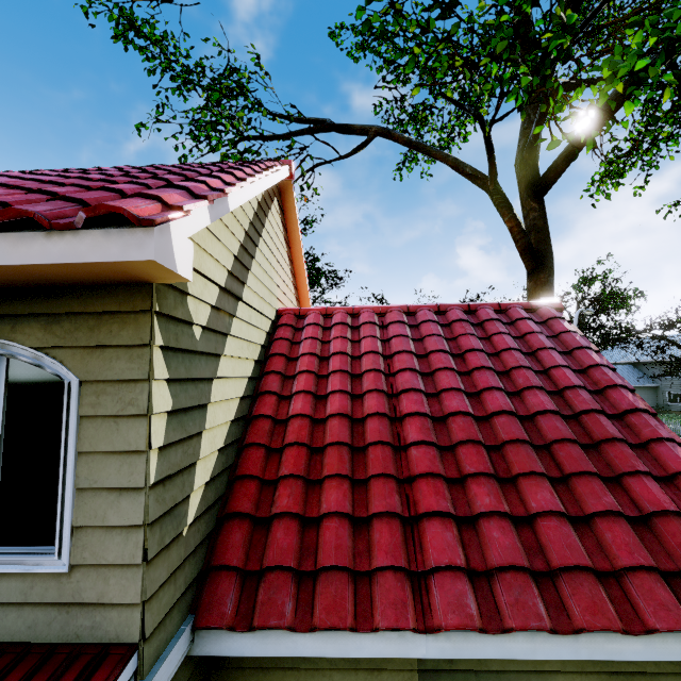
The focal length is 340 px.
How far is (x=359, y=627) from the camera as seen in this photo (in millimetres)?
2777

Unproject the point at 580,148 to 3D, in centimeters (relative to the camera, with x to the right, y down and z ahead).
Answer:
(801, -641, 1137)

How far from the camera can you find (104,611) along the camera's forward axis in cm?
231

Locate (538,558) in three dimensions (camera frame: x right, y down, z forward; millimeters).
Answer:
(1814, 1990, 3113)

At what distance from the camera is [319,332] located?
5.95 metres

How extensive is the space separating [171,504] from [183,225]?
6.98ft

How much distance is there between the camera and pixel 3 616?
2.33m

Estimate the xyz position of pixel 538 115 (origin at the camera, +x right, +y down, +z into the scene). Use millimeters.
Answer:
(6443, -7306, 11055)

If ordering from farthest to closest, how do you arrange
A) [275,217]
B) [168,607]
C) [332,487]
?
[275,217]
[332,487]
[168,607]

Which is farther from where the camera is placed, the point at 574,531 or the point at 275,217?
the point at 275,217

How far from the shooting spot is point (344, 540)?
324cm

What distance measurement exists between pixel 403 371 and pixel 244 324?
238cm

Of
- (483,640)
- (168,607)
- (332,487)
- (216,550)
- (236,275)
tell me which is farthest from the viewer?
(236,275)

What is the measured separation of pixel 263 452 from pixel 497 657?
9.26 ft

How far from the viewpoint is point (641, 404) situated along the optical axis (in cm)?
434

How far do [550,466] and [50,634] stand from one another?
15.1 ft

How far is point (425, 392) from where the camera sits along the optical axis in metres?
4.75

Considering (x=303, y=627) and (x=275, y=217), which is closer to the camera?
(x=303, y=627)

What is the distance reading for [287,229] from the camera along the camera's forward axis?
7.73 metres

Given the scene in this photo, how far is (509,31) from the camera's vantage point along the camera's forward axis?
5.61m

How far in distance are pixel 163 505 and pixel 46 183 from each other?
138 inches

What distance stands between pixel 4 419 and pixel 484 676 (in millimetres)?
4633

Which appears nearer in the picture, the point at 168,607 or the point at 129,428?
the point at 129,428
